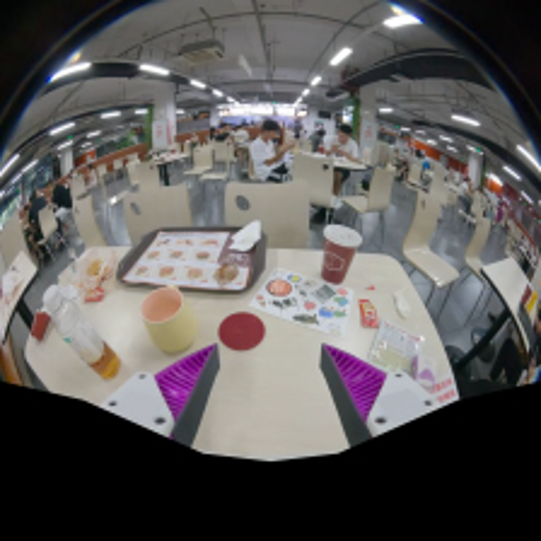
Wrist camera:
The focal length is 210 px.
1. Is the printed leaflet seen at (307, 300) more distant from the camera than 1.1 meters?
nope
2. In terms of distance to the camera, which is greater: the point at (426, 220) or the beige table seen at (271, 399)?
point at (426, 220)
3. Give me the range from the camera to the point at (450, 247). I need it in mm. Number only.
2429
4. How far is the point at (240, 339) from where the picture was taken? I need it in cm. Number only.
38.1
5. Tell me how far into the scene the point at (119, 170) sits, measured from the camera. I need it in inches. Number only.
195.7
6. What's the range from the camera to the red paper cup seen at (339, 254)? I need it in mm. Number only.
453
